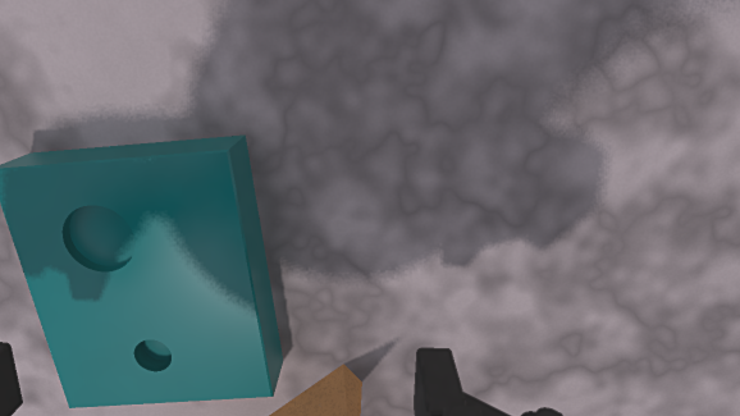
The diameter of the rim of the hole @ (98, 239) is 1.9 cm.
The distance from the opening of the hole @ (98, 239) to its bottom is 0.3 cm.
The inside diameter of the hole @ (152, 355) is 1.1 cm.
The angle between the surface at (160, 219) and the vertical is 90 deg.
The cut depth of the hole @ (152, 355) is 0.5 cm.
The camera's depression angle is 69 deg.
